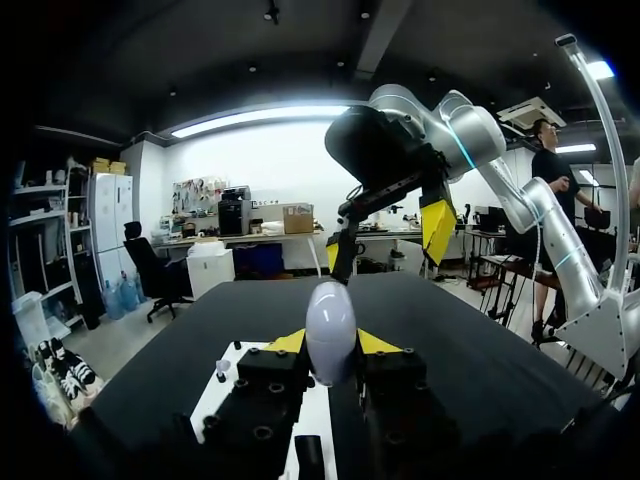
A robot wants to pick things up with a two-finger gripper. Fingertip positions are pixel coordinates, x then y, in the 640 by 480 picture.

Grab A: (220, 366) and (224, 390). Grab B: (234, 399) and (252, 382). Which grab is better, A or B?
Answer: A

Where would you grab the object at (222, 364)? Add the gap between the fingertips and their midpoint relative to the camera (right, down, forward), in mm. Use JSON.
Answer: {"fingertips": [[215, 382], [235, 369]], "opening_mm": 37, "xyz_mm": [-142, 162, 214]}

